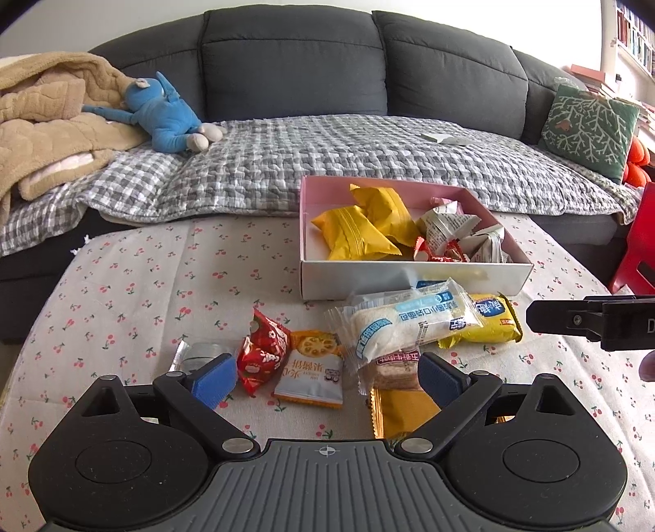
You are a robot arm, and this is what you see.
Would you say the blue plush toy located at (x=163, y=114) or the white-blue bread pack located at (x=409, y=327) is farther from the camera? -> Measured from the camera, the farther of the blue plush toy located at (x=163, y=114) and the white-blue bread pack located at (x=409, y=327) is the blue plush toy.
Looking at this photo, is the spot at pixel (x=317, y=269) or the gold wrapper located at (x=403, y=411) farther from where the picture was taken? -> Measured from the camera, the farther of the spot at pixel (x=317, y=269) and the gold wrapper located at (x=403, y=411) is the spot at pixel (x=317, y=269).
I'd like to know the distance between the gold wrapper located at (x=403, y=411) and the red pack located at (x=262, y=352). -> Measured in 3D, the distance from the gold wrapper located at (x=403, y=411) to the red pack located at (x=262, y=352) is 109 mm.
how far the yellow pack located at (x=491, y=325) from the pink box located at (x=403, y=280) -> The pink box located at (x=403, y=280) lies at a distance from the yellow pack located at (x=491, y=325) of about 94 mm.
